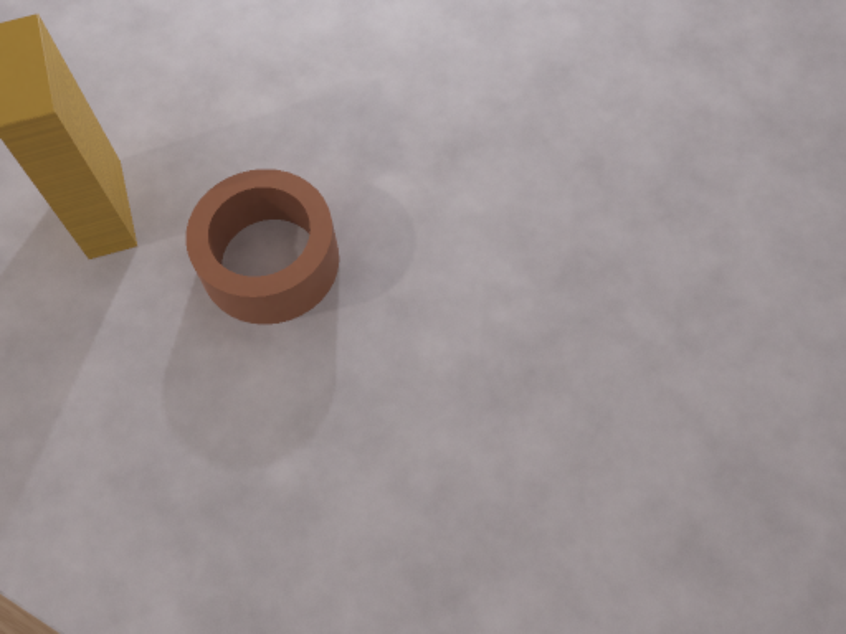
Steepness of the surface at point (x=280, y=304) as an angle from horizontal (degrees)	90
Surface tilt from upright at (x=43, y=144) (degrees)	0
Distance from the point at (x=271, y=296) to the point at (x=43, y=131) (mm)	186
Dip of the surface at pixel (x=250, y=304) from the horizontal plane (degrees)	89
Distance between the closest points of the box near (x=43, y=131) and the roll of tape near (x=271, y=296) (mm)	53
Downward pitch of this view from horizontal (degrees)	65
